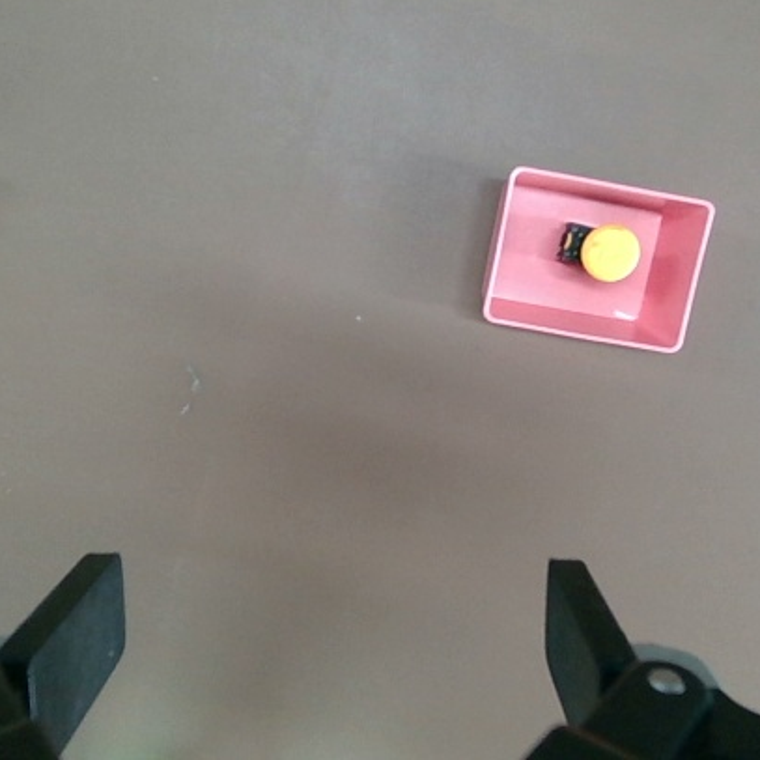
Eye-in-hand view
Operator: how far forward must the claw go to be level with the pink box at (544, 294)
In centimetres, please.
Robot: 41 centimetres
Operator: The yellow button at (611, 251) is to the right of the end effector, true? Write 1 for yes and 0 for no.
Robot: 1
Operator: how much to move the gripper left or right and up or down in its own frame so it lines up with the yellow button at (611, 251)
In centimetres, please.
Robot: right by 16 centimetres, then up by 6 centimetres
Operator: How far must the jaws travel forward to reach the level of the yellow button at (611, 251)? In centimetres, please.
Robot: 33 centimetres
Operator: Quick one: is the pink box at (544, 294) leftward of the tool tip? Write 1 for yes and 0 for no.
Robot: 0
